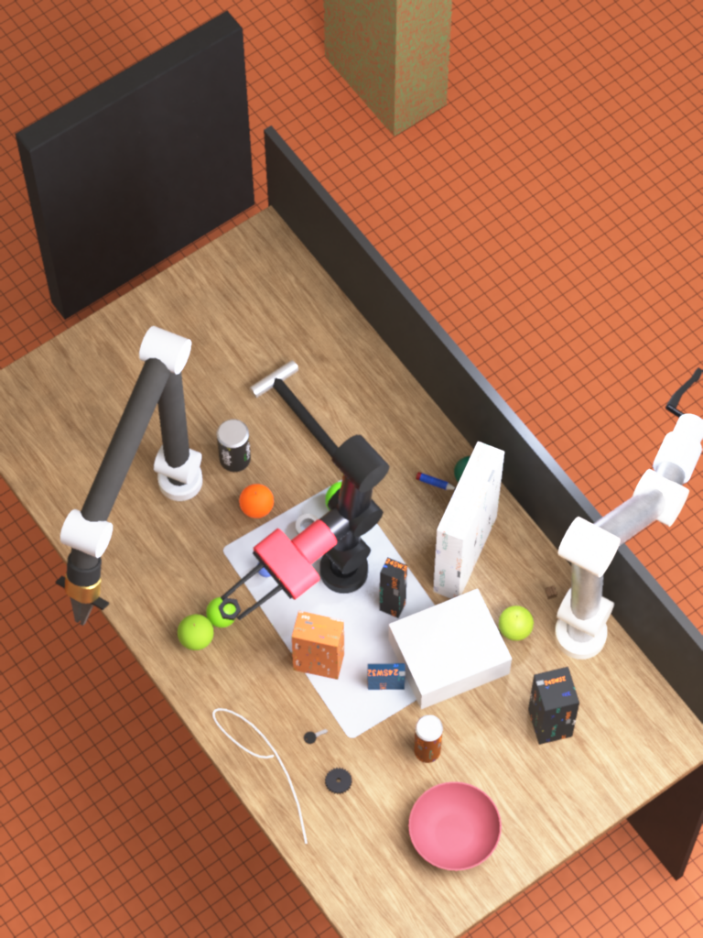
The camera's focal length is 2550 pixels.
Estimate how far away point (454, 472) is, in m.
5.280
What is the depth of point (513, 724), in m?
5.076
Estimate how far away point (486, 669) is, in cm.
504.1
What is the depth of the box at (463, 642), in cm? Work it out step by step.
True size ≈ 19.9 cm
Edge pixels: (405, 666), (497, 629)
Size in pixels = sqrt((497 - 405)^2 + (666 - 629)^2) = 99 px
Distance from the camera = focal length * true size / size in pixels = 2550 * 19.9 / 99 = 512.6 cm
